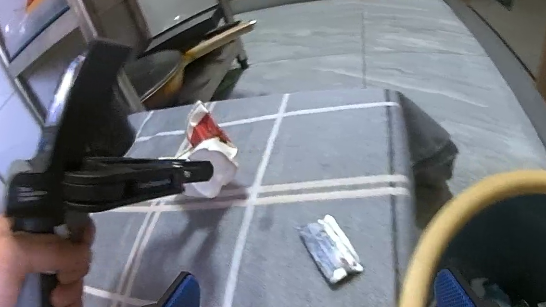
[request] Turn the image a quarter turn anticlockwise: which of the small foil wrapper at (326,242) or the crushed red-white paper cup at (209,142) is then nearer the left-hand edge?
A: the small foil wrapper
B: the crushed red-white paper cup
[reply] B
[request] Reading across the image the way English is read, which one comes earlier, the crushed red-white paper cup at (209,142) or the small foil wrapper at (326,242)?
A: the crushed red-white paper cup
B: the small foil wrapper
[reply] A
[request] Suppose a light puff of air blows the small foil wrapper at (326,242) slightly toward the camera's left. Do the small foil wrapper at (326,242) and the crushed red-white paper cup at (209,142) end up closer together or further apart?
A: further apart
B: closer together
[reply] B
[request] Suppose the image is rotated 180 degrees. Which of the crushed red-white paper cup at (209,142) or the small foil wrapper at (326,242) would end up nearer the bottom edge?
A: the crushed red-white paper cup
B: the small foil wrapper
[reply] A
